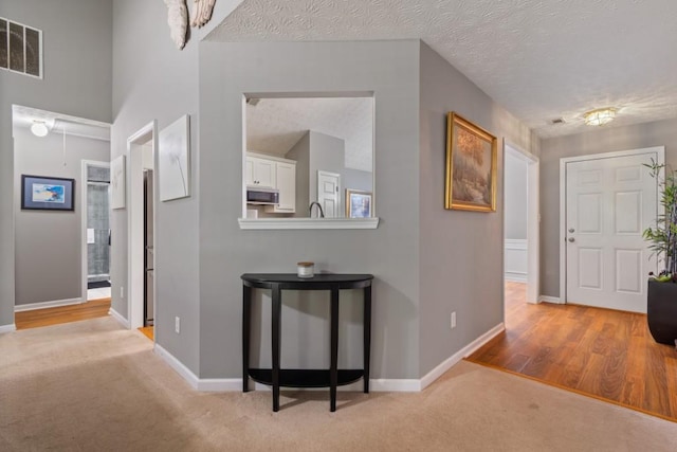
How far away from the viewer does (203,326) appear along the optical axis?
7.16ft

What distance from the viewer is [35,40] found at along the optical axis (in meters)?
3.41

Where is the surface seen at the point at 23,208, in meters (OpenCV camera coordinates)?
(-4.09, -0.23, 4.23)

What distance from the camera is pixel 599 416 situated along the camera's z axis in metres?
1.87

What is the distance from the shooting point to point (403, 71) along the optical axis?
84.4 inches

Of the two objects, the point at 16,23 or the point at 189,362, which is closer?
the point at 189,362

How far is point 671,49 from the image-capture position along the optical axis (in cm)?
227

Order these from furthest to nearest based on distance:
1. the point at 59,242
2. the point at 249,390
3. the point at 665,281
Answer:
the point at 59,242 → the point at 665,281 → the point at 249,390

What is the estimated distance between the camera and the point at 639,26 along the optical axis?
2.02 metres

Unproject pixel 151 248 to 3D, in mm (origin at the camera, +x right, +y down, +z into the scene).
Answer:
(-2004, 238, 3494)

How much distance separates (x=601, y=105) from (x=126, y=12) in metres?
5.05

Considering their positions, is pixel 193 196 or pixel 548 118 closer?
pixel 193 196

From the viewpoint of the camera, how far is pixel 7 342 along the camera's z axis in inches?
120

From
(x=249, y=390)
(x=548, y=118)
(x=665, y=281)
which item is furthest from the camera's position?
(x=548, y=118)

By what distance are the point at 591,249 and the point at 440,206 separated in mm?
3170

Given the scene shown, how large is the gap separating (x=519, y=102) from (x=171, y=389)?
3.85 meters

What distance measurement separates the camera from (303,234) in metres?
2.14

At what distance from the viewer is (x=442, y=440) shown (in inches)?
65.7

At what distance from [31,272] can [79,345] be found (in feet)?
7.01

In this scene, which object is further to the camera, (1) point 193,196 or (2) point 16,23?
(2) point 16,23

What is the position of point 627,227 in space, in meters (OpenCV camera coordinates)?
(3.54, 0.01, 3.99)

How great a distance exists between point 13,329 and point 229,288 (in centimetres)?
299

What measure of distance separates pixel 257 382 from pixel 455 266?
1660 millimetres
